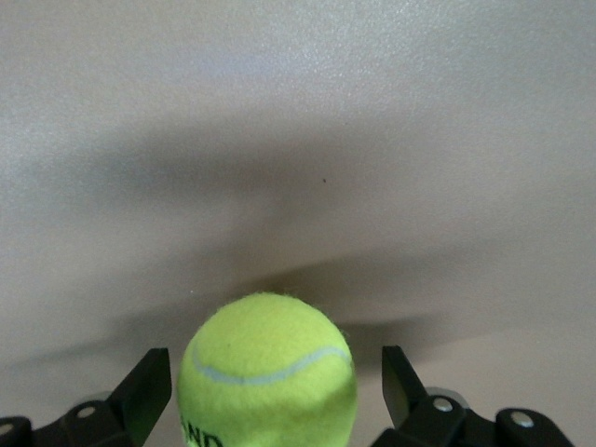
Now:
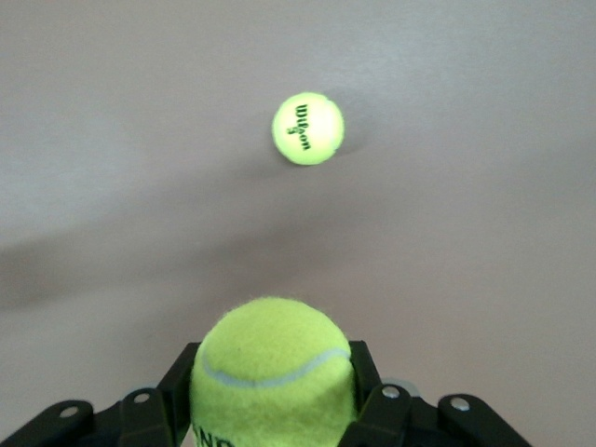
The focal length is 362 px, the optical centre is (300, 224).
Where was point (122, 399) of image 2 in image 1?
on the gripper
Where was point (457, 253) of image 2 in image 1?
out of view
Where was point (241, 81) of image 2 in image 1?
out of view
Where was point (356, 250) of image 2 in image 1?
[351, 218]
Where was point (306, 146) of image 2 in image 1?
out of view
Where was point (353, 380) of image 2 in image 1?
on the gripper
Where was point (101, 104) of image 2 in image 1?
out of view
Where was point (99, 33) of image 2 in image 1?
out of view
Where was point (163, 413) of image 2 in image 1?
on the gripper
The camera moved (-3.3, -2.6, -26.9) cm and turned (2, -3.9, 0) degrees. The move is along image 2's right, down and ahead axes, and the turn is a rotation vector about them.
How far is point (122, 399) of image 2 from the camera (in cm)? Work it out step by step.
Match in image 1: it moves with the camera, so can't triangulate
Estimated depth ~ 11.0 cm
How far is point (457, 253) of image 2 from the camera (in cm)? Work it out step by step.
Match in image 1: out of view, so can't triangulate
Estimated depth ~ 40.7 cm
